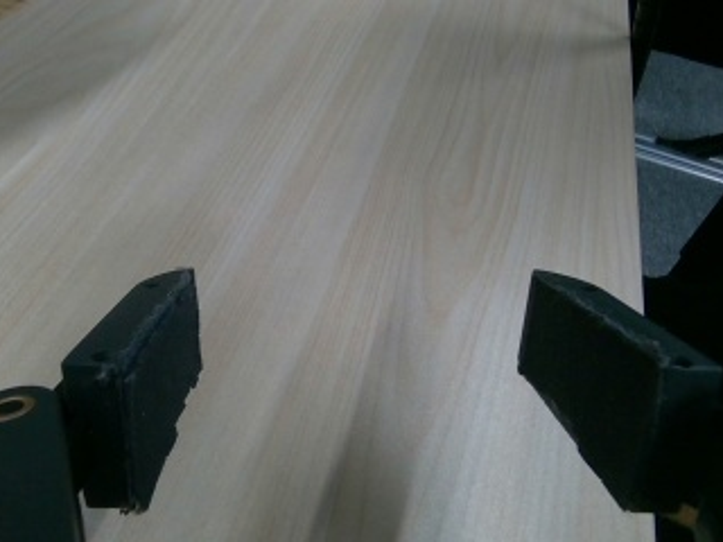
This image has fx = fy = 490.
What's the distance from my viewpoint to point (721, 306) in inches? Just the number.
12.1
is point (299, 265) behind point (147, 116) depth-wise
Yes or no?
no
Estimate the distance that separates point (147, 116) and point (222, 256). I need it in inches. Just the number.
3.0
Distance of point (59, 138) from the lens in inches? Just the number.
7.1
